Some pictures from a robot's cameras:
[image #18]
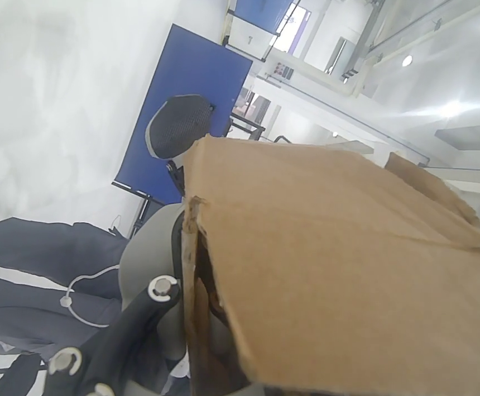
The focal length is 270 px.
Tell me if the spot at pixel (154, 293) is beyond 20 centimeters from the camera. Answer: No.
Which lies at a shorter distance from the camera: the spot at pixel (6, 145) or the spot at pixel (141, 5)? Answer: The spot at pixel (6, 145).
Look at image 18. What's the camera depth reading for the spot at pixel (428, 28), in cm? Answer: 490.5 centimeters.
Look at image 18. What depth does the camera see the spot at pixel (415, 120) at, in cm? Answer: 532.6 centimeters.
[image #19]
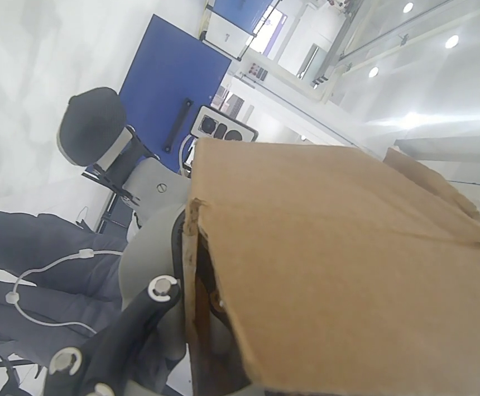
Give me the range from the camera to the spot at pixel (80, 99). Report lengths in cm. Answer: 17.3 centimeters.
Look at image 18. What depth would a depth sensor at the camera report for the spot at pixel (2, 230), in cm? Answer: 72.5 centimeters.
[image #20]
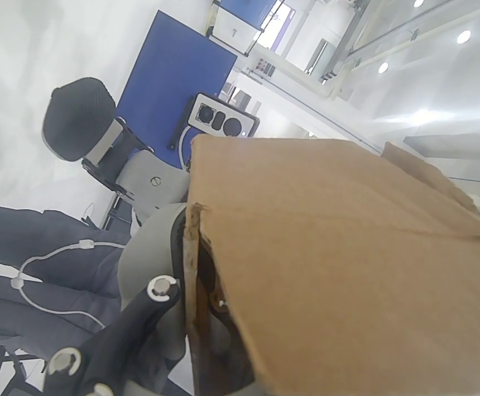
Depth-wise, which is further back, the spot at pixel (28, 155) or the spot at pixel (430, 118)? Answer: The spot at pixel (430, 118).
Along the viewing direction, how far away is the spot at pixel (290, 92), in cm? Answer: 576.3 centimeters.
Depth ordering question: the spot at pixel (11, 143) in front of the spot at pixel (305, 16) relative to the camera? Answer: Yes.
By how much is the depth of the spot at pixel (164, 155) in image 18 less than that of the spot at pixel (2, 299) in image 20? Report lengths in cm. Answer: 36.6 centimeters.
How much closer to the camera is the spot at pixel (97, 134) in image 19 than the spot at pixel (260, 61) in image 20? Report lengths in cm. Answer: 542.4 centimeters.
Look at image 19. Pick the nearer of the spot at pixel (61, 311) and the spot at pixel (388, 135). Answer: The spot at pixel (61, 311).
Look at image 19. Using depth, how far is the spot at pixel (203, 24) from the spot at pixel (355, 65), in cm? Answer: 303.3 centimeters.
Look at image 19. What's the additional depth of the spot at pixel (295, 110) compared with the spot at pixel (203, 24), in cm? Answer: 87.7 centimeters.
